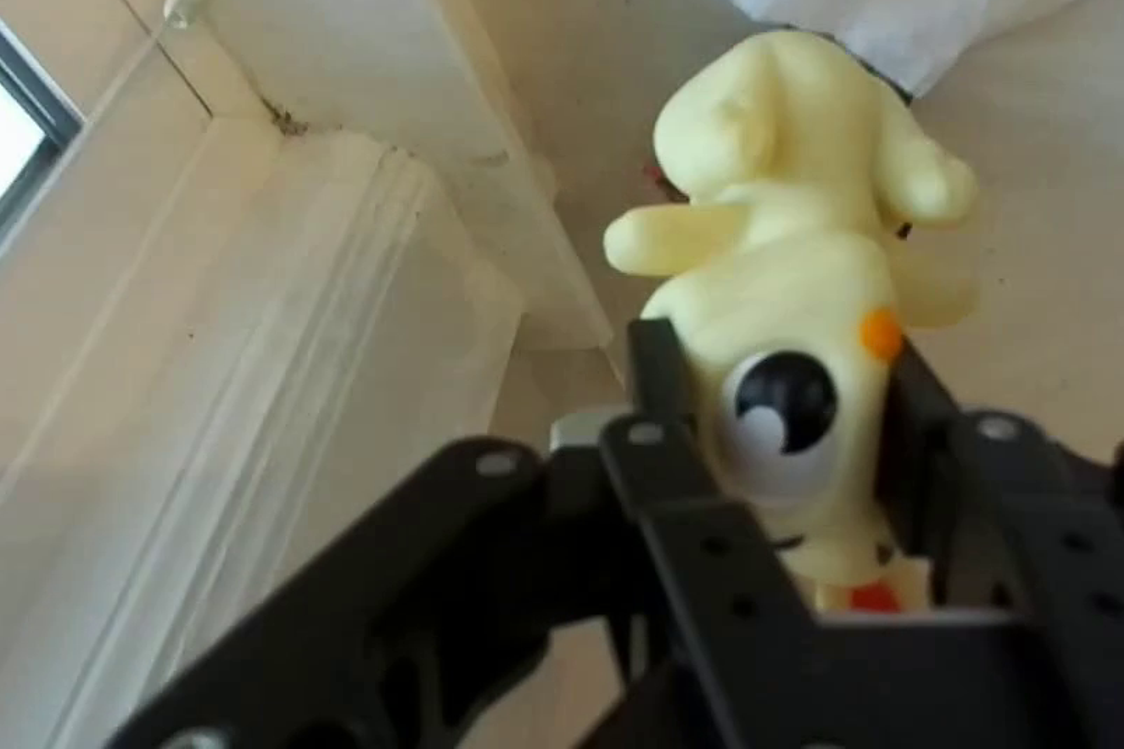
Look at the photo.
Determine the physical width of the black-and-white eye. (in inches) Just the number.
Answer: 0.6
